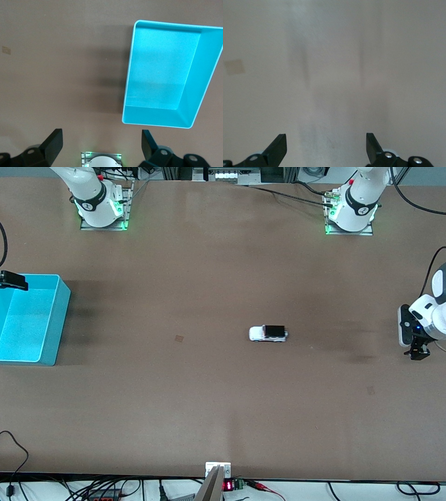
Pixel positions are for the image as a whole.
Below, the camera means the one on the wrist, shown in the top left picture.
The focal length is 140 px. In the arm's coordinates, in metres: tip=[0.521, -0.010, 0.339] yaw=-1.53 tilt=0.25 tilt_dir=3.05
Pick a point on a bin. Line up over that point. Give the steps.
Bin: at (196, 69)
Where the gripper would land: (111, 66)
Gap right in the image ~ 0.281 m
Gap up in the image ~ 0.000 m
Image right, in the arm's axes = (cos(yaw), sin(yaw)) = (cos(-1.53), sin(-1.53)) = (0.041, -0.999)
Image up, in the arm's axes = (-sin(yaw), cos(yaw)) = (0.999, 0.041)
Move = gap right * image right + gap up * image up = 0.281 * (0.041, -0.999) + 0.000 * (0.999, 0.041) = (0.012, -0.281) m
New position = tip + move = (0.521, -0.010) + (0.012, -0.281) = (0.533, -0.291) m
Length of the move = sqrt(0.012**2 + (-0.281)**2) = 0.281 m
Lined up before moving (within 0.02 m)? 0.281 >= 0.02, so no
